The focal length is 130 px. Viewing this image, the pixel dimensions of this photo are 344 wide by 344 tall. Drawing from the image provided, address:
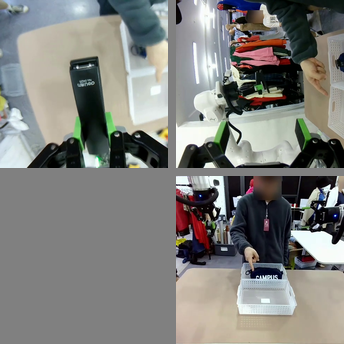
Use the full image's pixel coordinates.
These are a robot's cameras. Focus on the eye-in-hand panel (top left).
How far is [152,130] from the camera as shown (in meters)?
0.57

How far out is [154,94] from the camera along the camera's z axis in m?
0.53

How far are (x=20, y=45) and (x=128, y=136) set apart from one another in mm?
544

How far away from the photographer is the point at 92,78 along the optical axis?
0.381ft

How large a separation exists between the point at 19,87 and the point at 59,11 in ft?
3.27

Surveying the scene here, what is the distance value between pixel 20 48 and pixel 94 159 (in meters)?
0.75

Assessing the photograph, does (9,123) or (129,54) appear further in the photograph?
(9,123)

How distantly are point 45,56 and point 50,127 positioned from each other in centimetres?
33.2

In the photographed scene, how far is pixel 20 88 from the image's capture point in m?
1.42

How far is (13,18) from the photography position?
48.83 inches

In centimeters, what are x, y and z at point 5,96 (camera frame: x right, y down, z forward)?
(-105.0, 16.4, 145.6)

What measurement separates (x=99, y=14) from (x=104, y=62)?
0.99 metres

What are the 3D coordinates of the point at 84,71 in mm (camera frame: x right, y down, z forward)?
(0, -12, 116)

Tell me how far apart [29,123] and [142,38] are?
1.66 metres

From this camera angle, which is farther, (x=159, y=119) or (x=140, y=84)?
(x=159, y=119)

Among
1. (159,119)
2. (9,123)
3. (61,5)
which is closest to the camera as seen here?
(159,119)

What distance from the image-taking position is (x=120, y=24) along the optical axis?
17.36 inches

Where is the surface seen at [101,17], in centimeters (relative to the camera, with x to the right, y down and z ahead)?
(6.8, -26.9, 46.1)

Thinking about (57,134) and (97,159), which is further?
(97,159)

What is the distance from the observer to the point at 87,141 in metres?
0.14

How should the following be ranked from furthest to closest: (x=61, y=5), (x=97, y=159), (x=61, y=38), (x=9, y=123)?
(x=9, y=123) → (x=61, y=5) → (x=97, y=159) → (x=61, y=38)

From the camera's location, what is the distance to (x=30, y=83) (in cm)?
52.4

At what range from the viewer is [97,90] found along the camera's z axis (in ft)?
0.39
